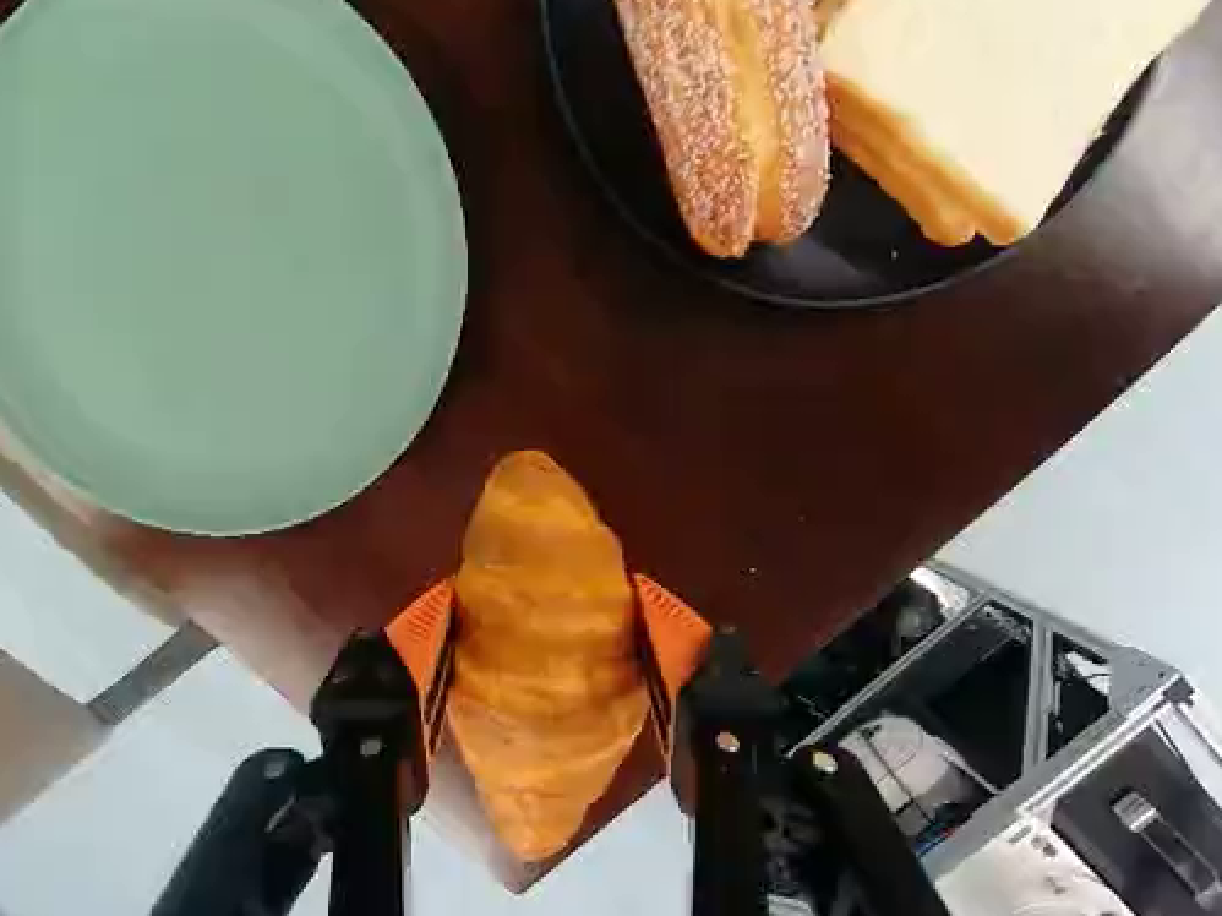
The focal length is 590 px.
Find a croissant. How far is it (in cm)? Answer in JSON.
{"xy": [537, 664], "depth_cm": 16.6}
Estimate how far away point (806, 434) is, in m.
0.287
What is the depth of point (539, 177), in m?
0.269
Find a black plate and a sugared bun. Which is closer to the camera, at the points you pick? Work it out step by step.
Black plate: at (831, 280), depth: about 26.5 cm
Sugared bun: at (696, 86), depth: about 20.6 cm
Comparison: 20.6 < 26.5
Closer to the camera: sugared bun
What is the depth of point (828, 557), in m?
0.299
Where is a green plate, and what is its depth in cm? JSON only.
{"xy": [199, 236], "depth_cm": 27.3}
